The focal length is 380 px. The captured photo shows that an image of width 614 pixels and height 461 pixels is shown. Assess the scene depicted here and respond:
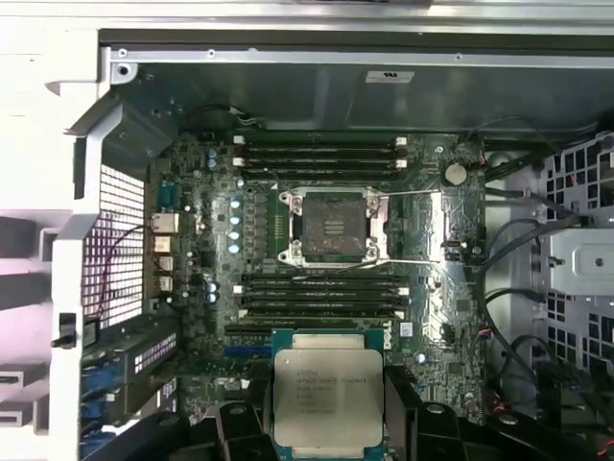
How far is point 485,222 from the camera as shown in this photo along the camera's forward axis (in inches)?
14.65

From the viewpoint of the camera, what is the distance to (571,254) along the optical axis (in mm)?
275

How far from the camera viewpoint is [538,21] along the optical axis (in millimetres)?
211

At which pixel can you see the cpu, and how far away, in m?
[327,399], 0.144 m

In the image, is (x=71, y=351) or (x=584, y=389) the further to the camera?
(x=584, y=389)

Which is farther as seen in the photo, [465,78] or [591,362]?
[591,362]

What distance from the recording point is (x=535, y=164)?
0.37m

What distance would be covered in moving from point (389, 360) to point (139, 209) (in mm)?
259

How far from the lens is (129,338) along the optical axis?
276 millimetres

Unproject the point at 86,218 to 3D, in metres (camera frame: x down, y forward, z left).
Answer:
(-0.010, 0.219, 0.128)

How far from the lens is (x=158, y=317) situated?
338mm

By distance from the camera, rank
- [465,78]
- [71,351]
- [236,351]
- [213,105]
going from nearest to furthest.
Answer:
[71,351] < [465,78] < [213,105] < [236,351]

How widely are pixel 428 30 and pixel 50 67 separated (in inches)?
8.42

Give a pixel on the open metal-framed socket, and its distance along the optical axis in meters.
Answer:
(332,227), 0.356 meters

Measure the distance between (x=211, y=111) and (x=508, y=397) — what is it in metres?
0.38

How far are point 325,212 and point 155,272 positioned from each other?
164 mm

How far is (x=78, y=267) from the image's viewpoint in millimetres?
206

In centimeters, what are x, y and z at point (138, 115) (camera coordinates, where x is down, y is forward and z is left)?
(-7.9, 25.1, 11.2)

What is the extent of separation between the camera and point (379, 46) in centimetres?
21.1
